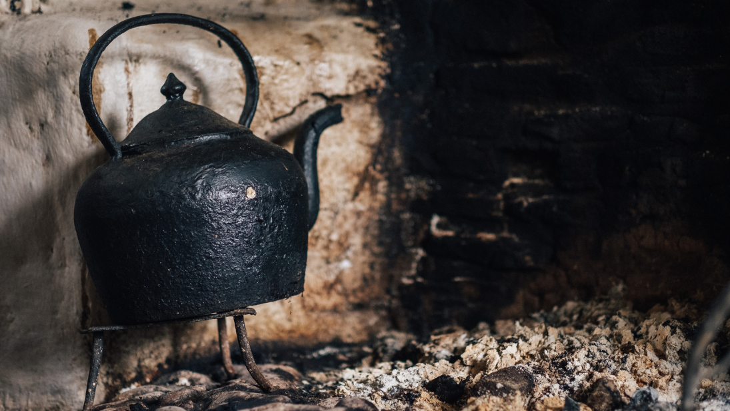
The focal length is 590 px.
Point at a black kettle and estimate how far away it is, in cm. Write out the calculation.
Position in the image: (194, 201)
Opposite edges: (190, 315), (203, 20)
Span in pixels = sqrt((203 - 190)^2 + (315 - 20)^2) = 295 px
Actual span ≈ 29.8 cm
Distance = focal length * actual span / span in pixels = 590 * 29.8 / 295 = 59.6 cm
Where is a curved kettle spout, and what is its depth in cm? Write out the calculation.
Position in the image: (310, 151)
Opposite edges: (309, 229), (322, 109)
Span in pixels = sqrt((322 - 309)^2 + (229 - 109)^2) = 121 px
Actual span ≈ 15.2 cm
Distance = focal length * actual span / span in pixels = 590 * 15.2 / 121 = 74.1 cm
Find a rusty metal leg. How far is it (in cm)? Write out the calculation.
Position in the image: (250, 355)
Opposite edges: (235, 317), (265, 392)
Span in pixels = sqrt((265 - 235)^2 + (392 - 317)^2) = 81 px
Actual span ≈ 9.1 cm
Distance = focal length * actual span / span in pixels = 590 * 9.1 / 81 = 66.3 cm
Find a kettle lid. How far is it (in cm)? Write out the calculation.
Position in the image: (178, 119)
Opposite edges: (124, 139), (250, 130)
Span in pixels = sqrt((250 - 124)^2 + (139 - 130)^2) = 126 px
Actual span ≈ 13.5 cm
Distance = focal length * actual span / span in pixels = 590 * 13.5 / 126 = 63.2 cm
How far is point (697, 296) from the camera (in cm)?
69.2
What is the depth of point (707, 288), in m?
0.69
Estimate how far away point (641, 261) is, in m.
0.76
